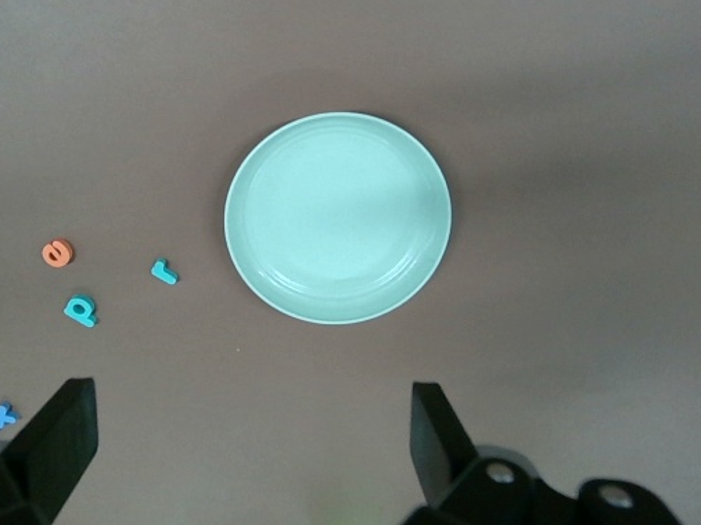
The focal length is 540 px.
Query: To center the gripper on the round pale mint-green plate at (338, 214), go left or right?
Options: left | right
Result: right
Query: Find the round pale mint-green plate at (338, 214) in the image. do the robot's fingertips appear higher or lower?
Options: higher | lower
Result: lower
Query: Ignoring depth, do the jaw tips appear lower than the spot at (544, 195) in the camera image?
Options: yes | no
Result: yes
